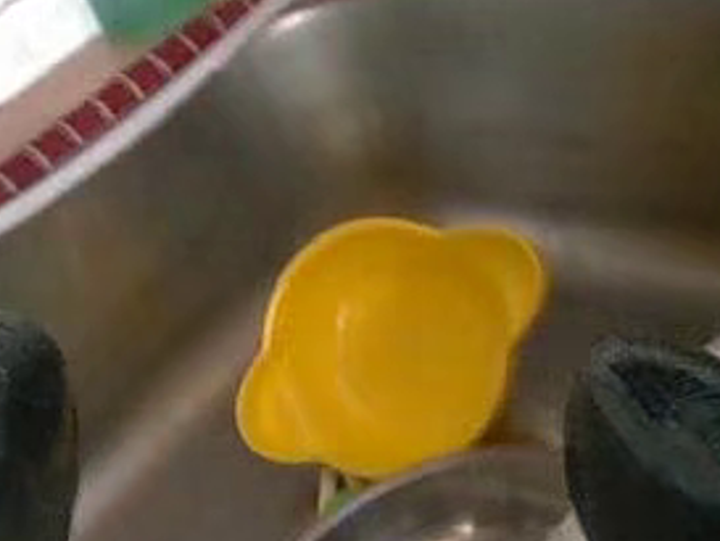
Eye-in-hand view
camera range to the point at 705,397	3.4 in
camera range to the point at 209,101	19.5 in
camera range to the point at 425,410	17.8 in
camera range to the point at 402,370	18.2 in
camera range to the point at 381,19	20.3 in
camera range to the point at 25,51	20.9 in
